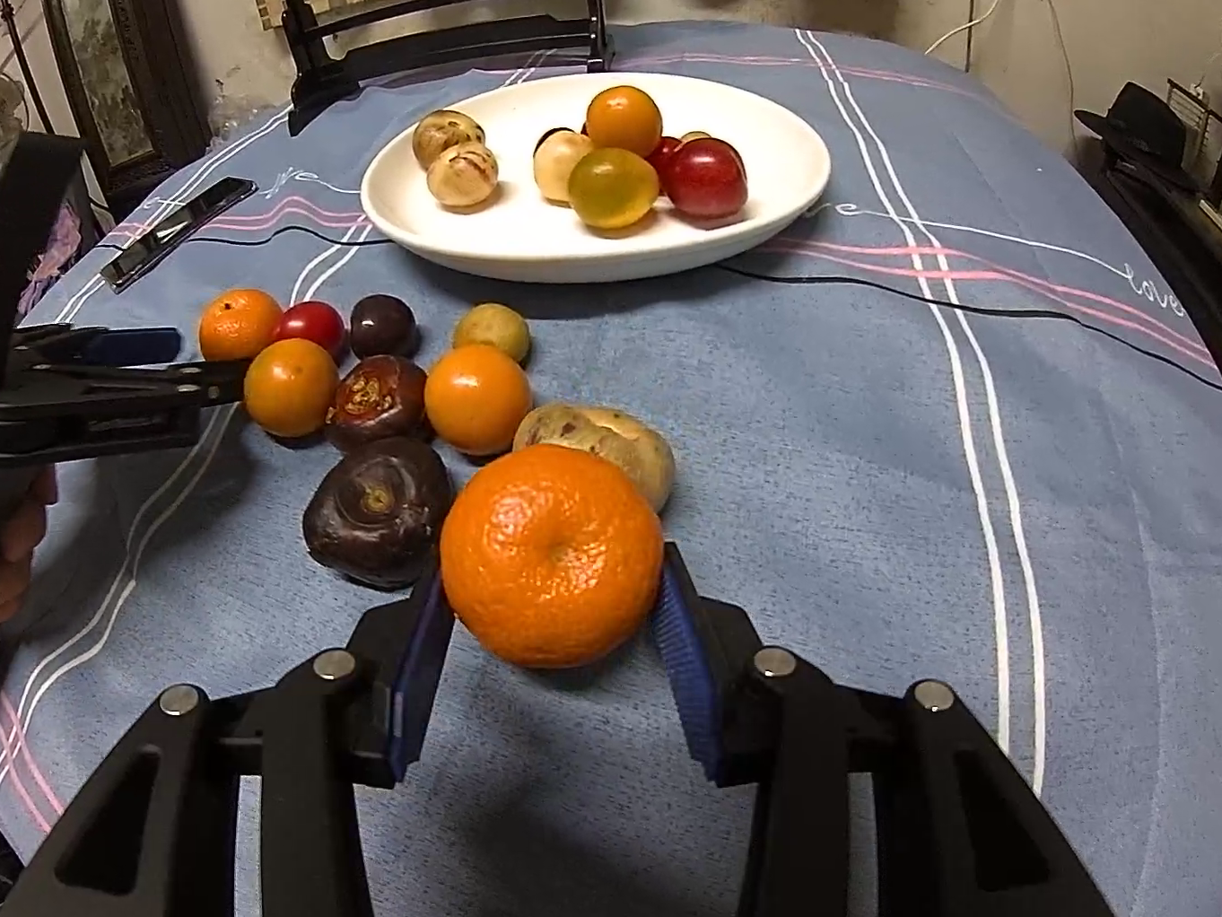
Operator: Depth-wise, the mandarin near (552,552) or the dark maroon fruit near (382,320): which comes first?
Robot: mandarin
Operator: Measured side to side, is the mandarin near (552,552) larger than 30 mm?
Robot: yes
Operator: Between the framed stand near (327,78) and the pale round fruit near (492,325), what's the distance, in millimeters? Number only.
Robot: 554
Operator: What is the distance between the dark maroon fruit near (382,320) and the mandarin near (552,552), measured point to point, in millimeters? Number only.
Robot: 148
